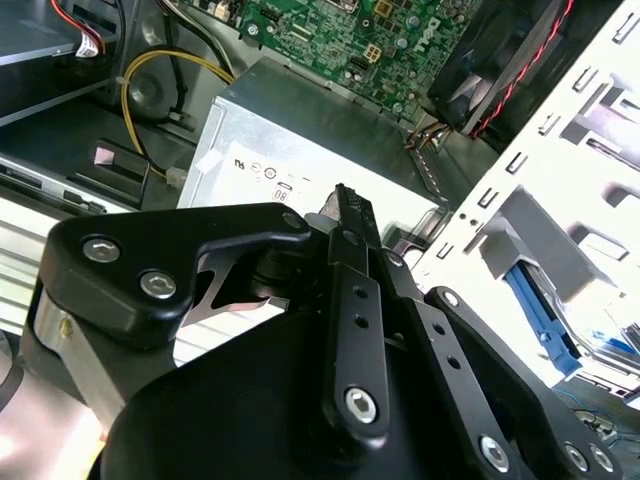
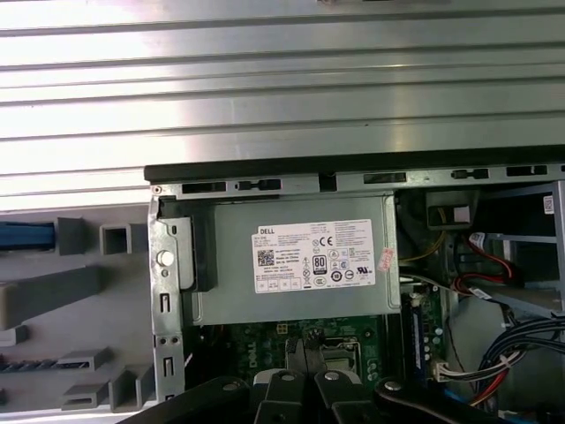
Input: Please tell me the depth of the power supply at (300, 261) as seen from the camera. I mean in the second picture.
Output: 22.3 centimeters
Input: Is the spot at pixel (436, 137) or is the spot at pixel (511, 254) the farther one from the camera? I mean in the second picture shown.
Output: the spot at pixel (436, 137)
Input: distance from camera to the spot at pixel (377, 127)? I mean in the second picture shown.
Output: 38.8 centimeters
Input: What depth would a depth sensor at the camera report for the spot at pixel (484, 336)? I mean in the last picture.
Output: 36.6 centimeters
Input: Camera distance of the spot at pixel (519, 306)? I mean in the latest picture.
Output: 26.5 centimeters
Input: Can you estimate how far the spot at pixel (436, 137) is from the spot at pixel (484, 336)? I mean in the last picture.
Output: 22.0 centimeters
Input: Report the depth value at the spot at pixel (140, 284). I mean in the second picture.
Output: 37.1 centimeters
